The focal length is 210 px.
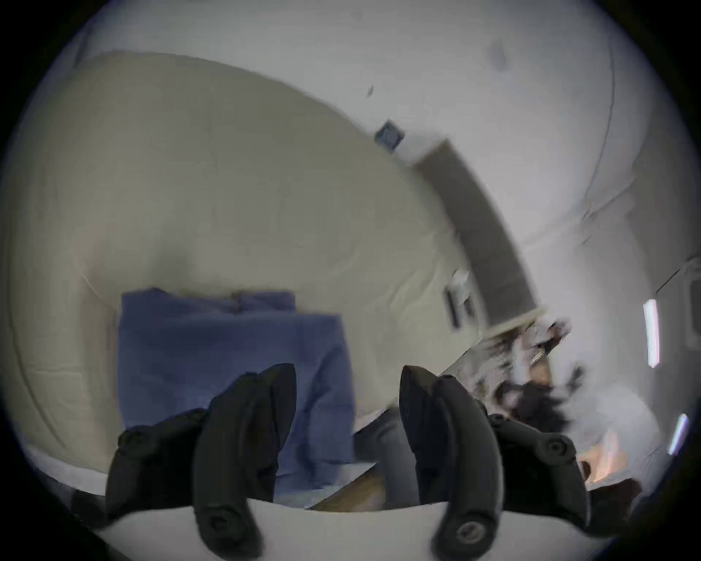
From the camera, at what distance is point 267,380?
8.0cm

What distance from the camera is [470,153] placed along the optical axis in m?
1.239

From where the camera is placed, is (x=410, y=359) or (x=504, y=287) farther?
(x=504, y=287)

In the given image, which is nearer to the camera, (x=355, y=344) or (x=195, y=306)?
(x=195, y=306)

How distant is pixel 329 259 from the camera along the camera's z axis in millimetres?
343

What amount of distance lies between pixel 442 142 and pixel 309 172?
1253 millimetres

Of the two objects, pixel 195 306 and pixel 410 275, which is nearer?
pixel 195 306

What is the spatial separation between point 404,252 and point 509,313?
685mm

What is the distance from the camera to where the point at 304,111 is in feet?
1.787

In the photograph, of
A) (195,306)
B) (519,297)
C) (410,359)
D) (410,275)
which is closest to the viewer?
(195,306)

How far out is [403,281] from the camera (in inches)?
19.86

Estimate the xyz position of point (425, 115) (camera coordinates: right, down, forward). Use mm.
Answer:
(451, -1002, 936)

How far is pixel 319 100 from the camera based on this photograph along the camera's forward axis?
0.748 metres

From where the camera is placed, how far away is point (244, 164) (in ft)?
0.926

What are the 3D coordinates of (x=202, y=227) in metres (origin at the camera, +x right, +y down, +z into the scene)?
(-0.179, -0.064, 0.202)

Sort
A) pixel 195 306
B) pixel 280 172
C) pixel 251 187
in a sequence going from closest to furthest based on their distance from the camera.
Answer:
pixel 195 306 < pixel 251 187 < pixel 280 172

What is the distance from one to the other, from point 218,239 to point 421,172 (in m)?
1.363

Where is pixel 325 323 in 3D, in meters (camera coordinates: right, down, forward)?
(-0.034, 0.057, 0.273)

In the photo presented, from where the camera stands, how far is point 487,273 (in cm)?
89.3

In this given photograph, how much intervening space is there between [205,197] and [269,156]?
17.7cm

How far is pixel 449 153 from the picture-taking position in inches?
42.64

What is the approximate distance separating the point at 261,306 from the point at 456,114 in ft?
4.948

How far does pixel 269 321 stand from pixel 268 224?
146 millimetres
